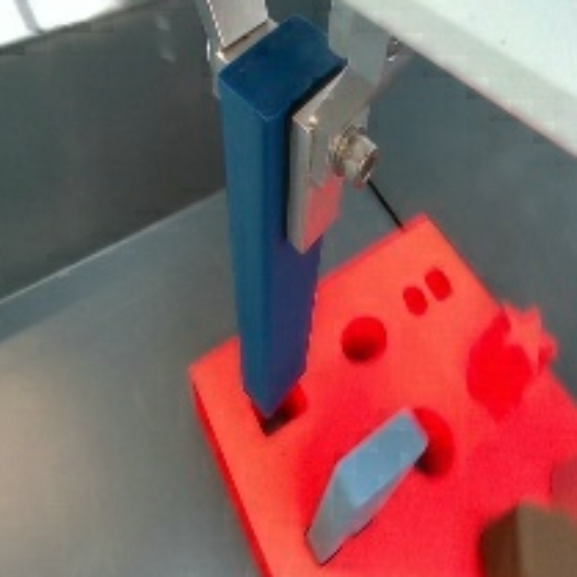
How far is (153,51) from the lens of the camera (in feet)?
1.15

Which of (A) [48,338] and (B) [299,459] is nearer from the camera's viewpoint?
(B) [299,459]

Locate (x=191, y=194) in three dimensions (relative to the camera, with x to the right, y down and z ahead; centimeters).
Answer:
(-9.8, -7.1, 42.9)

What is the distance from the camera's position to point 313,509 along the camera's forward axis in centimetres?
27.2

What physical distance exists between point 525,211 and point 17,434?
436 mm

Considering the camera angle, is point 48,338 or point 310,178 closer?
point 310,178

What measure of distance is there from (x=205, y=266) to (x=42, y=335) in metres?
0.15

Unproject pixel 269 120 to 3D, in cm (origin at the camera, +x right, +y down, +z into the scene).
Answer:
(-0.5, -3.4, 11.5)

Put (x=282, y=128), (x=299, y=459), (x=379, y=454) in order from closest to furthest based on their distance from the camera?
(x=282, y=128) < (x=379, y=454) < (x=299, y=459)

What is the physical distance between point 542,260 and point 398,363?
15.0 cm

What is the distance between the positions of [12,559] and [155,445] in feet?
0.36

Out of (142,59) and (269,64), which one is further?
(142,59)

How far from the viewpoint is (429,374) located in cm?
32.1

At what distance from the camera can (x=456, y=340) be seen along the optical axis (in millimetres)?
335

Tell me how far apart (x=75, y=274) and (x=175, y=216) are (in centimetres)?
10.3

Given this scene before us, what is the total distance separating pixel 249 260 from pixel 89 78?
0.26 meters

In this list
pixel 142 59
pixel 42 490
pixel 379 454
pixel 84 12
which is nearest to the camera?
pixel 379 454

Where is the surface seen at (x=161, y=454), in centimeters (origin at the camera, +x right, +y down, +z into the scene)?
(-9.7, 9.5, 32.5)

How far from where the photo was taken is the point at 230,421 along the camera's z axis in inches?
11.45

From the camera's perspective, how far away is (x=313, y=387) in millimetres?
307

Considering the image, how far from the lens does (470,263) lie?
15.92 inches

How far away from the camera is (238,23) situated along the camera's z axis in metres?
0.13

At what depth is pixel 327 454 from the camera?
0.29 m
